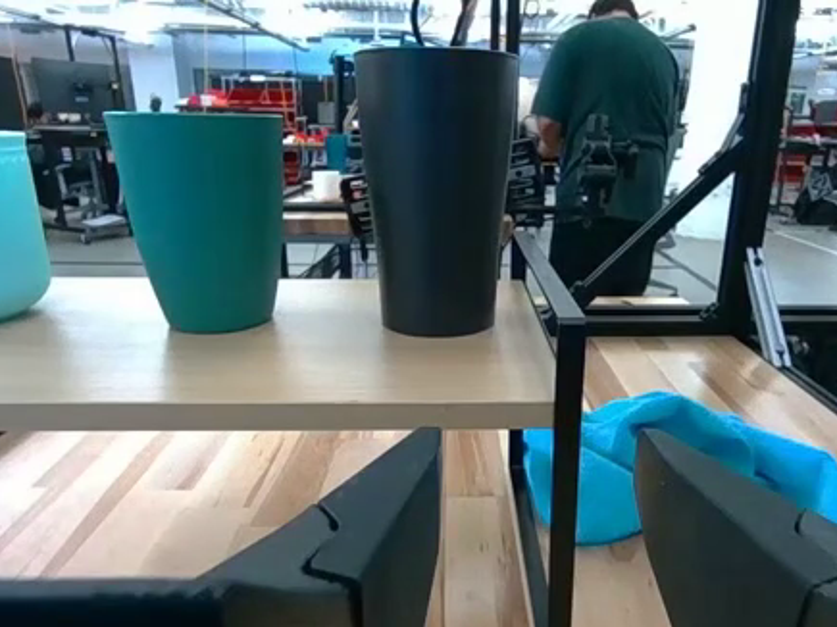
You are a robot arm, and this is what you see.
Prompt: If the black cup at (435, 93) rolls and bumps the green cup at (201, 162), does the green cup at (201, 162) get pushed right or left as the camera sees it?
Response: left

Prompt: Pulling a string tight with the green cup at (201, 162) as the anchor and the black cup at (435, 93) as the far end, which way does it stretch in the image, left or right?
Response: right

